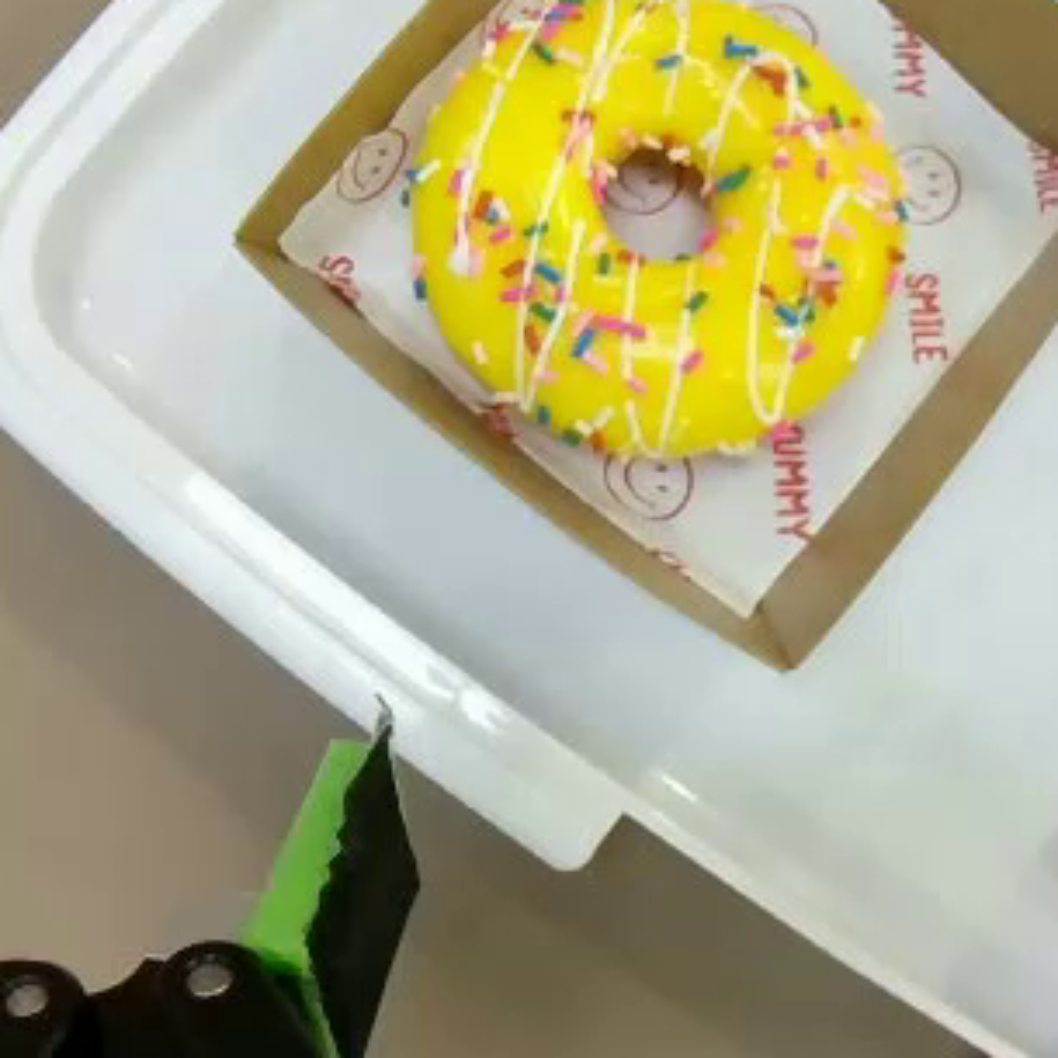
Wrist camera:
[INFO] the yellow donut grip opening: 8.8 centimetres
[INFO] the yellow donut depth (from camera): 21.7 centimetres
